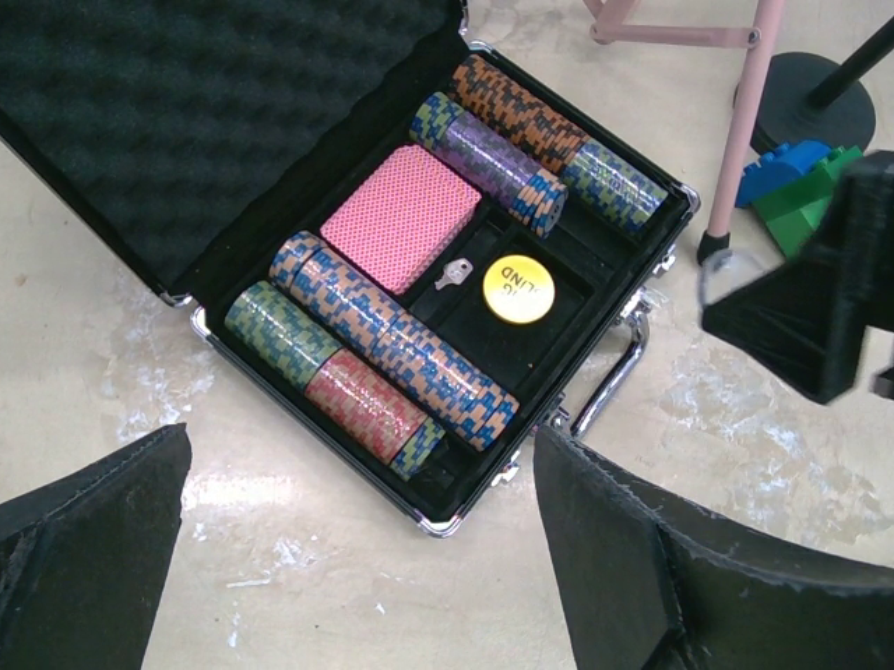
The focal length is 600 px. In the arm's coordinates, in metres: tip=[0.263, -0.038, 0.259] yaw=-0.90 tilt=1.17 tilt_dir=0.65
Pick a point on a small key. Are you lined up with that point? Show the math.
Small key: pixel (456, 271)
Spot straight below the gripper: (357, 501)
Error right in the picture ≈ 0.065 m
Error up in the picture ≈ 0.155 m
Picture right, in the arm's axes = (cos(yaw), sin(yaw)) = (cos(-0.90), sin(-0.90)) = (0.622, -0.783)
Picture up, in the arm's axes = (-sin(yaw), cos(yaw)) = (0.783, 0.622)
Move = error right × picture right + error up × picture up = 0.065 × (0.622, -0.783) + 0.155 × (0.783, 0.622) = (0.162, 0.046) m
Target = tip + move = (0.263, -0.038) + (0.162, 0.046) = (0.425, 0.008) m
Distance to move = √(0.162² + 0.046²) = 0.168 m
Lined up (within 0.02 m)? 0.168 ≥ 0.02, so no
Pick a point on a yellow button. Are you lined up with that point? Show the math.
Yellow button: pixel (517, 279)
Spot straight below the gripper: (357, 501)
Error right in the picture ≈ 0.107 m
Error up in the picture ≈ 0.148 m
Picture right, in the arm's axes = (cos(yaw), sin(yaw)) = (cos(-0.90), sin(-0.90)) = (0.622, -0.783)
Picture up, in the arm's axes = (-sin(yaw), cos(yaw)) = (0.783, 0.622)
Move = error right × picture right + error up × picture up = 0.107 × (0.622, -0.783) + 0.148 × (0.783, 0.622) = (0.182, 0.008) m
Target = tip + move = (0.263, -0.038) + (0.182, 0.008) = (0.445, -0.030) m
Distance to move = √(0.182² + 0.008²) = 0.182 m
Lined up (within 0.02 m)? 0.182 ≥ 0.02, so no
